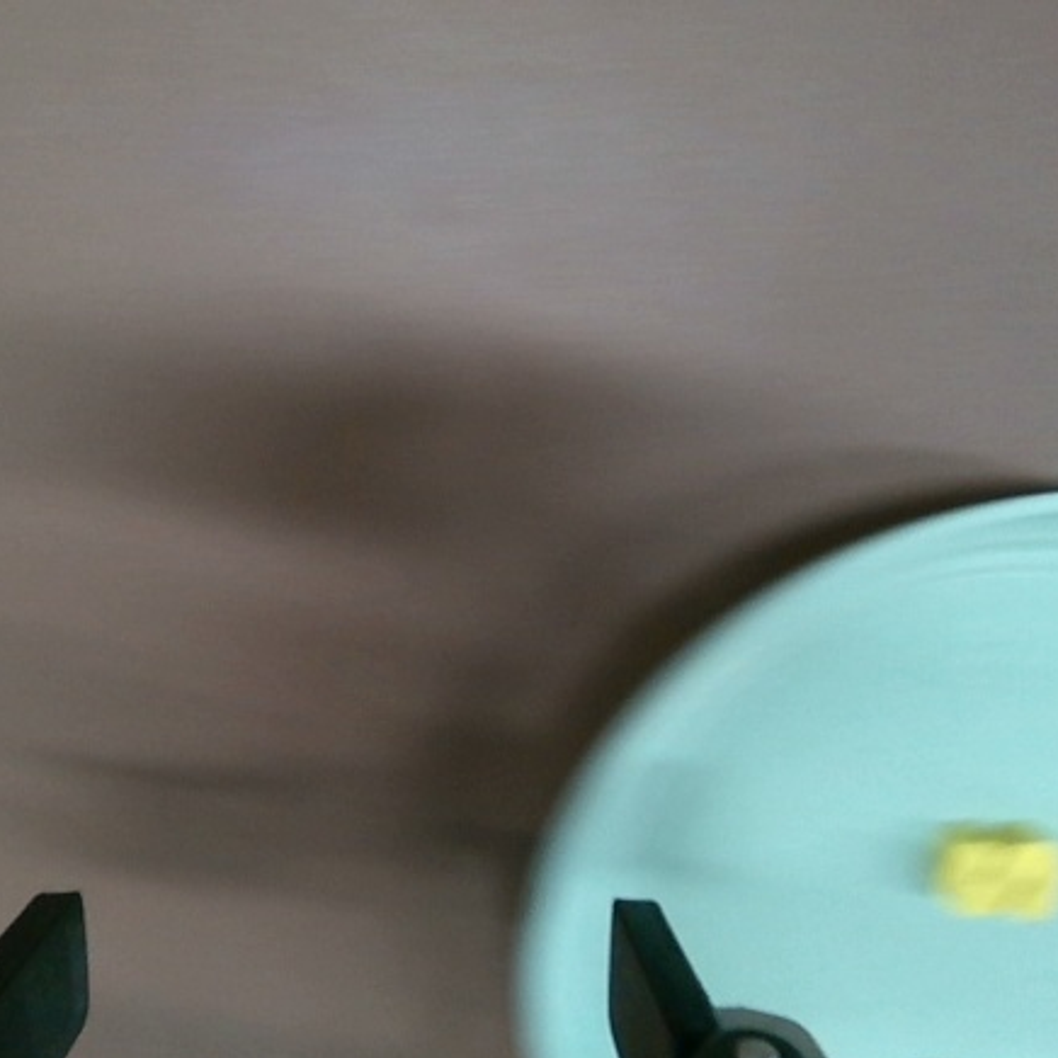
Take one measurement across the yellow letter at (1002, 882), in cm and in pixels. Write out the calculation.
True span ≈ 1.9 cm
Edges: (1000, 916), (1006, 826)
Apparent span = √((1006 - 1000)² + (916 - 826)²) = 90 px
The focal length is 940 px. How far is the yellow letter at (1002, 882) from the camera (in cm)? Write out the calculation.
Depth = focal length × true span / apparent span = 940 × 1.9 / 90 = 19.8 cm
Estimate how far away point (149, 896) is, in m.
0.22
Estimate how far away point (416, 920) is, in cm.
21.6
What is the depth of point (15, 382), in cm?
18.4
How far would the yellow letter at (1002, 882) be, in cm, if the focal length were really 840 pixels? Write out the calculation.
Depth = focal length × true span / apparent span = 840 × 1.9 / 90 = 17.7 cm
